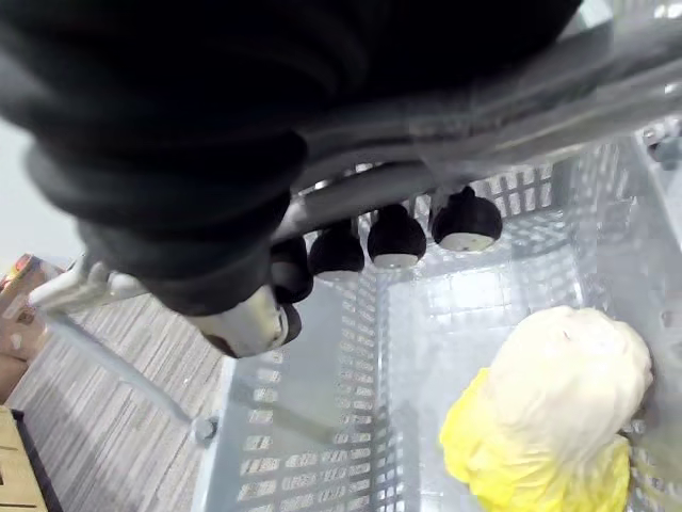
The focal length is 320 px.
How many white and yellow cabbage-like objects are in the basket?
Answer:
There is one white and yellow cabbage-like object in the basket.
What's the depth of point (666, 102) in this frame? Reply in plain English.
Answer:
Approximately 60 mm.
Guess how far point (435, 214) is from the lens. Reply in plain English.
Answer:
Its depth is about 108 mm.
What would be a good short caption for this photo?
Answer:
Robot gripper above a gray basket
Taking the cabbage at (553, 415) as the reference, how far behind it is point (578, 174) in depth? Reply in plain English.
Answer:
I'd say 75 mm.
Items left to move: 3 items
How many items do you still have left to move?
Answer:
You have 3 items left to move.
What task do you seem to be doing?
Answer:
You seem to be picking up or placing a cabbage-like object in a plastic basket.
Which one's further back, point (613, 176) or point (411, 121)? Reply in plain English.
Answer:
Point (613, 176) is farther.
